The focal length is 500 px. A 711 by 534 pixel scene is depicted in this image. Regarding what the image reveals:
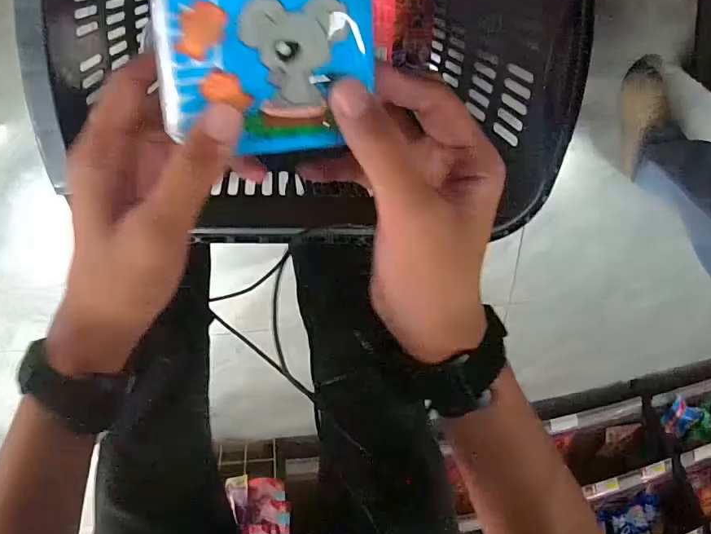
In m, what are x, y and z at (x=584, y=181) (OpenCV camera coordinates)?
(0.506, -0.189, 1.006)

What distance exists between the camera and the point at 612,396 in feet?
4.563

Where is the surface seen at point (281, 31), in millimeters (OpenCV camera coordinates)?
(-25, -91, 178)

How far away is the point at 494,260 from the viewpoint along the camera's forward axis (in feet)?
3.720

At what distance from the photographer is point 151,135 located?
8.29 inches

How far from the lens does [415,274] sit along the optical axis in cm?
22.2

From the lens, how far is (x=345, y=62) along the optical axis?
19.1cm

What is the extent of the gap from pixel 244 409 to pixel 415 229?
126.1cm

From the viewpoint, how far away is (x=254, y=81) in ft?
0.614

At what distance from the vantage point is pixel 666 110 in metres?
0.861

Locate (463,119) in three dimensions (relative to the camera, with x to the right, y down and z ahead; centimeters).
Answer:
(5.3, -6.9, 22.8)

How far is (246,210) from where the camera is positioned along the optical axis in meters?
0.509

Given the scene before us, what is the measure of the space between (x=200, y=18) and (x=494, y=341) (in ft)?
0.667

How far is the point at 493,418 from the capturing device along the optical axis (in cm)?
26.7
